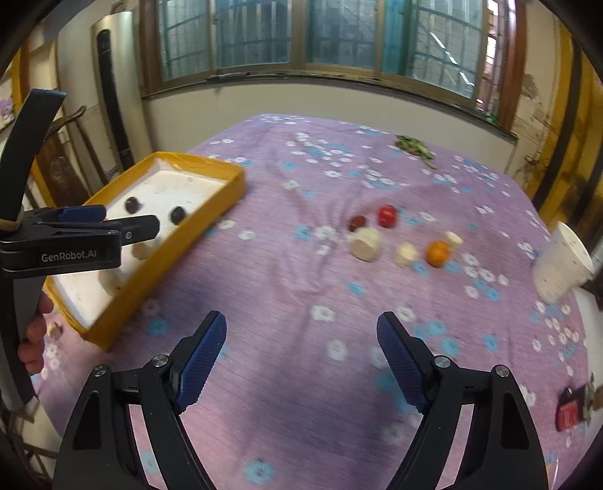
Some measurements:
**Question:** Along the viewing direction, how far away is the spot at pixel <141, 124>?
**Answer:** Approx. 1.348 m.

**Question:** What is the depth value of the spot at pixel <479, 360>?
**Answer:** Approx. 0.166 m.

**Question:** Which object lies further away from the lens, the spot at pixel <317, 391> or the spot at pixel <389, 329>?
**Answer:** The spot at pixel <317, 391>.

